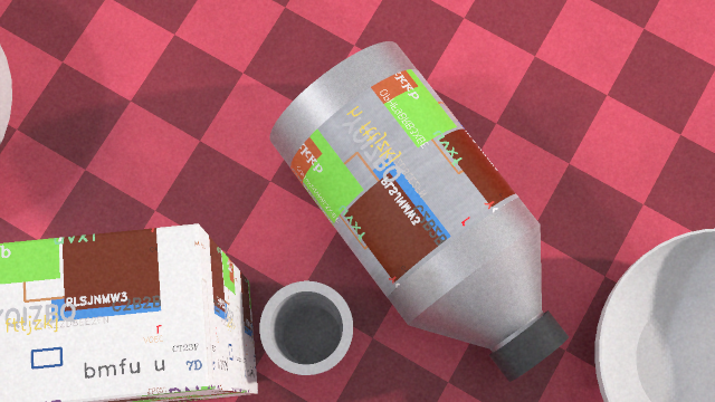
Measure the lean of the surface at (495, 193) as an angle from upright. 49 deg
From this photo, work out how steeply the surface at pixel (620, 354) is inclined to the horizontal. 34 deg
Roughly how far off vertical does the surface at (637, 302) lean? 54 deg
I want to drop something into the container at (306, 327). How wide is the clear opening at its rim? 1 inch
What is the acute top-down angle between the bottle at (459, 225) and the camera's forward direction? 36 deg
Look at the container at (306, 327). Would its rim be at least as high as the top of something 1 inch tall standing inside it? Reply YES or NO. YES
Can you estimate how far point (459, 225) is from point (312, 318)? 4 inches
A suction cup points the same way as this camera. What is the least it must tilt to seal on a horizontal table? 12 deg
